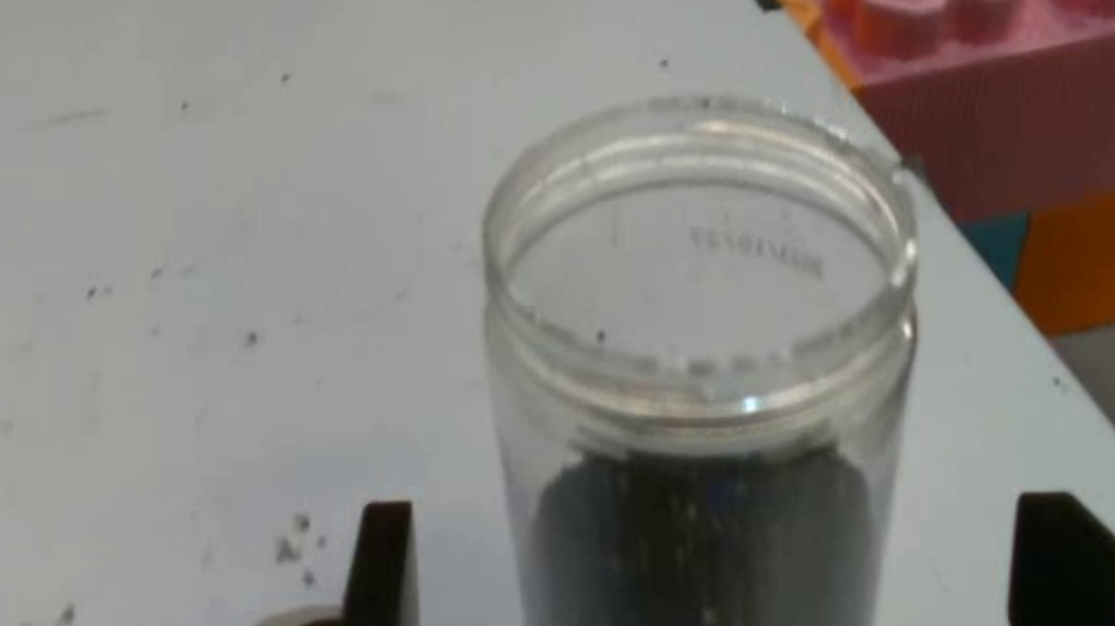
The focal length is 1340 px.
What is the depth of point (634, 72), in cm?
54.8
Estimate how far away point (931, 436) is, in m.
0.391
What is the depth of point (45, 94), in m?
0.591
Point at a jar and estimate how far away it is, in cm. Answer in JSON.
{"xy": [702, 440], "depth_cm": 17.9}
